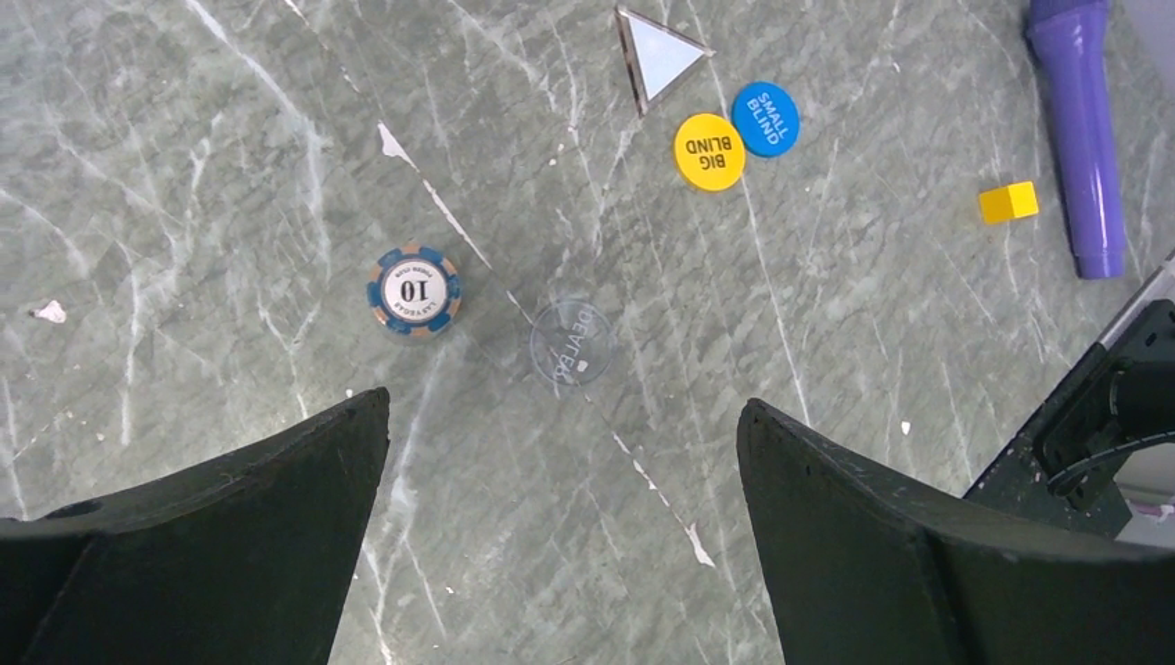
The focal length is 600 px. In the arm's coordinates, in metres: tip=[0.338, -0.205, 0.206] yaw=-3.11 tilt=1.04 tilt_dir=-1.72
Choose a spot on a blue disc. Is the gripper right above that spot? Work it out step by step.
Blue disc: at (765, 114)
Going straight down, the gripper lands at: (471, 406)
Gap right in the image ≈ 0.184 m
Gap up in the image ≈ 0.195 m
Image right, in the arm's axes = (cos(yaw), sin(yaw)) = (cos(-3.11), sin(-3.11)) = (-1.000, -0.032)
Image up, in the arm's axes = (-sin(yaw), cos(yaw)) = (0.032, -1.000)
Move = gap right × image right + gap up × image up = 0.184 × (-1.000, -0.032) + 0.195 × (0.032, -1.000) = (-0.178, -0.201) m
New position = tip + move = (0.338, -0.205) + (-0.178, -0.201) = (0.160, -0.406) m
Distance to move = √((-0.178)² + (-0.201)²) = 0.268 m
Lined up (within 0.02 m)? 0.268 ≥ 0.02, so no
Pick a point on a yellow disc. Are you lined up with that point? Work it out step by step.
Yellow disc: at (707, 144)
Going straight down, the gripper lands at: (471, 406)
Gap right in the image ≈ 0.141 m
Gap up in the image ≈ 0.168 m
Image right, in the arm's axes = (cos(yaw), sin(yaw)) = (cos(-3.11), sin(-3.11)) = (-1.000, -0.032)
Image up, in the arm's axes = (-sin(yaw), cos(yaw)) = (0.032, -1.000)
Move = gap right × image right + gap up × image up = 0.141 × (-1.000, -0.032) + 0.168 × (0.032, -1.000) = (-0.136, -0.173) m
New position = tip + move = (0.338, -0.205) + (-0.136, -0.173) = (0.202, -0.378) m
Distance to move = √((-0.136)² + (-0.173)²) = 0.220 m
Lined up (within 0.02 m)? 0.220 ≥ 0.02, so no
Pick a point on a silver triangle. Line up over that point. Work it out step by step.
Silver triangle: at (633, 54)
Going straight down, the gripper lands at: (471, 406)
Gap right in the image ≈ 0.090 m
Gap up in the image ≈ 0.217 m
Image right, in the arm's axes = (cos(yaw), sin(yaw)) = (cos(-3.11), sin(-3.11)) = (-1.000, -0.032)
Image up, in the arm's axes = (-sin(yaw), cos(yaw)) = (0.032, -1.000)
Move = gap right × image right + gap up × image up = 0.090 × (-1.000, -0.032) + 0.217 × (0.032, -1.000) = (-0.083, -0.220) m
New position = tip + move = (0.338, -0.205) + (-0.083, -0.220) = (0.255, -0.425) m
Distance to move = √((-0.083)² + (-0.220)²) = 0.235 m
Already lined up (within 0.02 m)? 0.235 ≥ 0.02, so no
